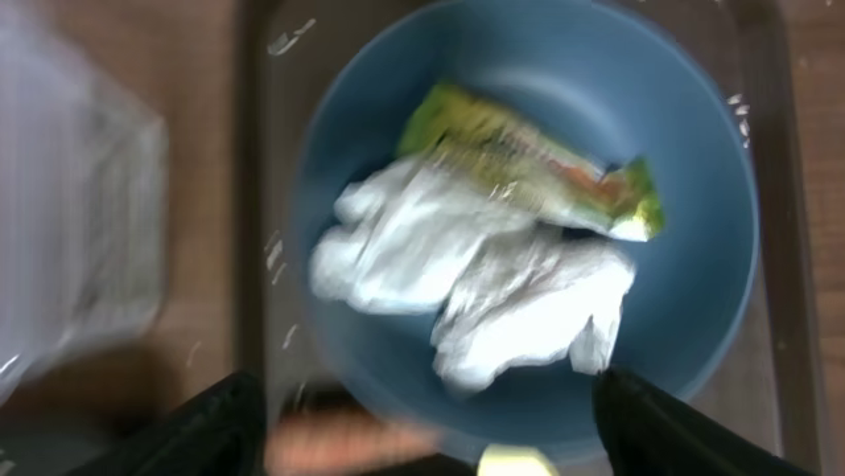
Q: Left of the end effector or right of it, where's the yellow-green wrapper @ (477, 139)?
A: right
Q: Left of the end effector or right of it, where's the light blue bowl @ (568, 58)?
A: right
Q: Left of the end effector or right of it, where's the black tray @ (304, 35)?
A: left
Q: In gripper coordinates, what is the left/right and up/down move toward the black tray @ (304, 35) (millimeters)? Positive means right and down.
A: (-65, -69)
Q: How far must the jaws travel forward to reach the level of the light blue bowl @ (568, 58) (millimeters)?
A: 160
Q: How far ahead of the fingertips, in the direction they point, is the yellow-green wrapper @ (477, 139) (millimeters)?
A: 122
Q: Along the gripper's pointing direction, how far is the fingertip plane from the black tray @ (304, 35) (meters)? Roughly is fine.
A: 0.18
